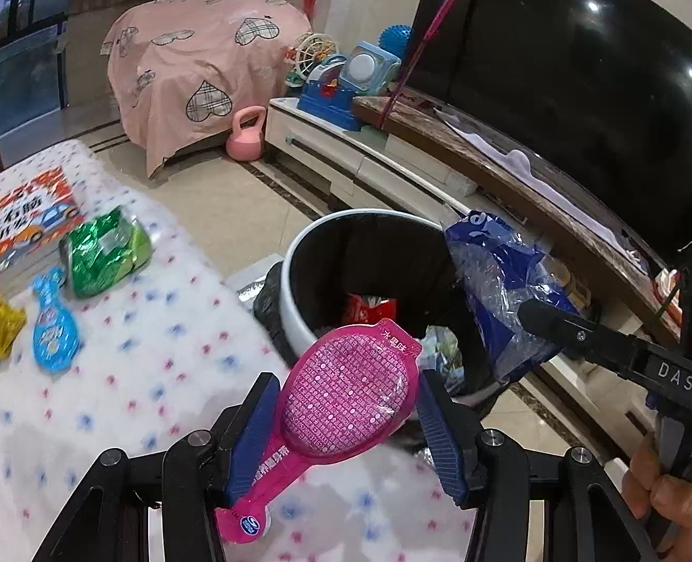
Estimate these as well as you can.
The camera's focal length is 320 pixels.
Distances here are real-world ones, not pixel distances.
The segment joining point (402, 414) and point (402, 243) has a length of 24 centimeters.
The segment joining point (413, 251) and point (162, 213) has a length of 27 centimeters.
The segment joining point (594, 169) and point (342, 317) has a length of 86 centimeters.
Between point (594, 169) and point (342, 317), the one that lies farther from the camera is point (594, 169).
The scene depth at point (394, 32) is 91 centimeters.
